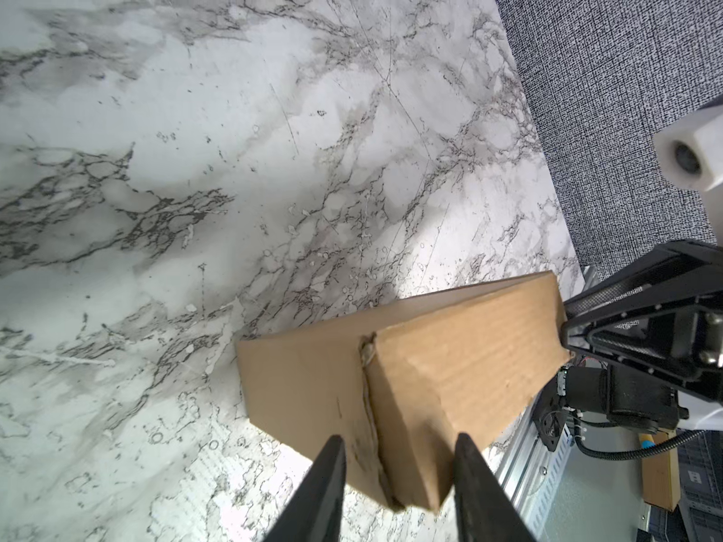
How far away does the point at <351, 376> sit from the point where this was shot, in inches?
approx. 3.5 inches
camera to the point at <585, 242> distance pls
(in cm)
approx. 60.8 centimeters
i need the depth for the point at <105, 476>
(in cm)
approx. 16.7 centimeters
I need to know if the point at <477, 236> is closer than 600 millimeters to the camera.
yes
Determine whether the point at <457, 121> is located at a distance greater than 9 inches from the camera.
yes
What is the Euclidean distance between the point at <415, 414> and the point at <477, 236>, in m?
approx. 0.336 meters
